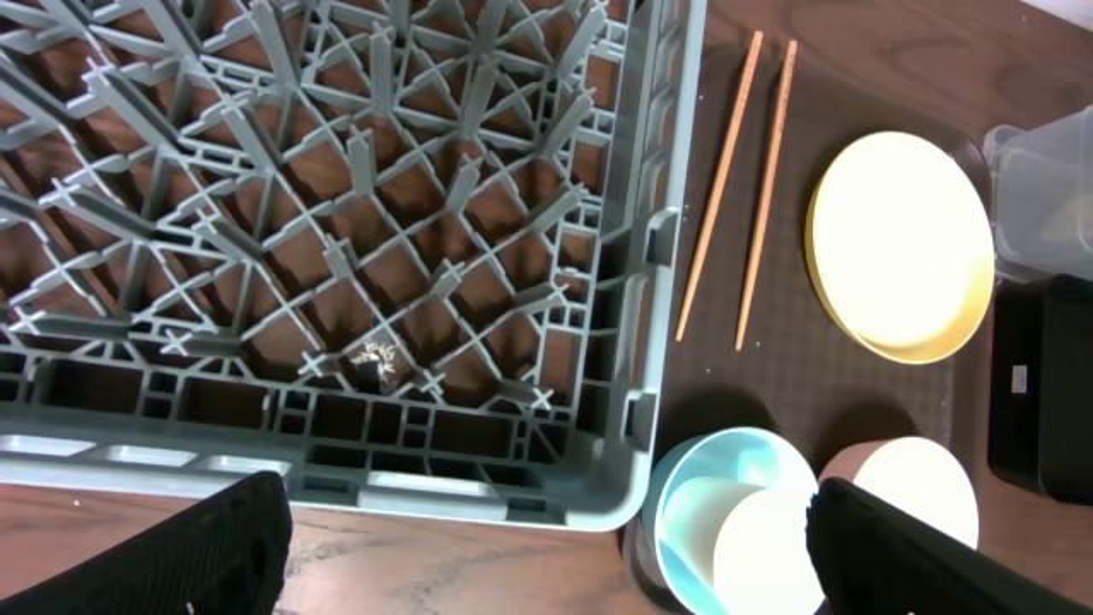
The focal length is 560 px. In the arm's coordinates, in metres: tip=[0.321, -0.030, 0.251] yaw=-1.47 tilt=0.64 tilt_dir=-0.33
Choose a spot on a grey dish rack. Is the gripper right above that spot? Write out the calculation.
Grey dish rack: pixel (154, 407)
Where the gripper would land: (422, 411)
Offset right in the image ~ -0.140 m
Offset up in the image ~ 0.002 m
Image right, in the arm's axes = (cos(yaw), sin(yaw)) = (cos(-1.47), sin(-1.47)) = (0.101, -0.995)
Image up, in the arm's axes = (-sin(yaw), cos(yaw)) = (0.995, 0.101)
Move = offset right * image right + offset up * image up = -0.140 * (0.101, -0.995) + 0.002 * (0.995, 0.101) = (-0.012, 0.140) m
New position = tip + move = (0.321, -0.030) + (-0.012, 0.140) = (0.309, 0.110) m
Length of the move = sqrt((-0.012)**2 + 0.140**2) = 0.141 m
Lined up (within 0.02 m)? 0.141 >= 0.02, so no
